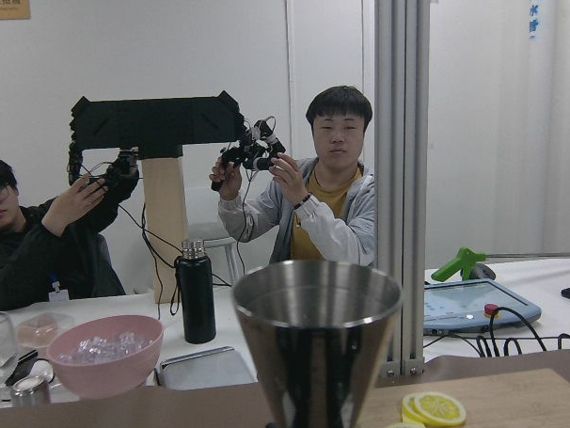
Input: please estimate depth for point (191, 15)
Output: 229.5 cm.
Input: How far away does point (363, 310) sit from the point where this was shot?
Output: 18.1 cm.
Input: Give me the depth of point (56, 112).
Output: 227.6 cm.
Input: Figure out whether point (474, 297) or point (408, 60) is nearer the camera.
Output: Point (408, 60).
Input: Which is more close to camera, point (535, 295) or point (103, 67)?
Output: Point (535, 295).
